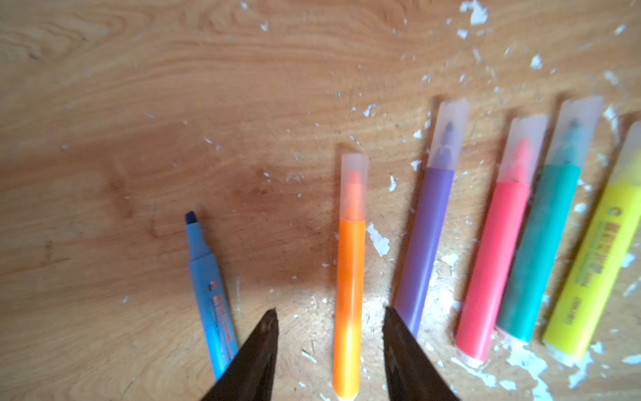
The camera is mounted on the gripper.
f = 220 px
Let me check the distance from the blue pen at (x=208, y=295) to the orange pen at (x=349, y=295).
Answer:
About 8.2 centimetres apart.
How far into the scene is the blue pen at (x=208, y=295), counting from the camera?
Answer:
Close to 13.0 centimetres.
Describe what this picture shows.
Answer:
Several colourful markers lie on a worn wooden surface, with two dark gripper fingers reaching in from the bottom edge.
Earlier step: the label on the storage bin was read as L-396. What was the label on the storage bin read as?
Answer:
The storage bin's label was read as L-396.
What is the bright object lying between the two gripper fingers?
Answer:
An orange marker
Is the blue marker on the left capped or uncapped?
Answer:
The blue marker is uncapped, with its tip exposed.
